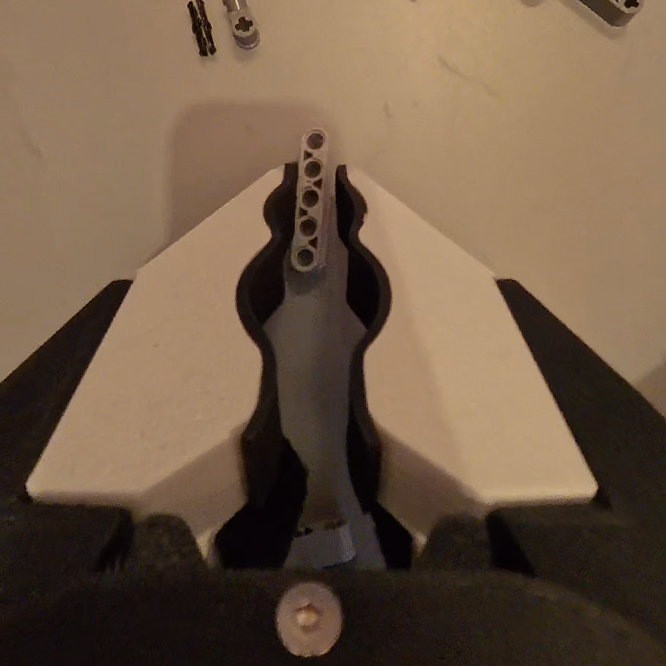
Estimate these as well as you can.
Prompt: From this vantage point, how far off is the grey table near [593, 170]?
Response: About 16 cm.

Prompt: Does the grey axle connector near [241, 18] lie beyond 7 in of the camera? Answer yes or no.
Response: No

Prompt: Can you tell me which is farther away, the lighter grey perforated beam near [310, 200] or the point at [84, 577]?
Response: I'd go with the lighter grey perforated beam near [310, 200].

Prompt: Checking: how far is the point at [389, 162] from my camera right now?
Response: The depth is 16 cm.

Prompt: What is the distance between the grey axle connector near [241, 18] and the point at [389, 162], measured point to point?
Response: Best guess: 6 cm.

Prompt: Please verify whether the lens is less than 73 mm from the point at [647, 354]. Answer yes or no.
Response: No

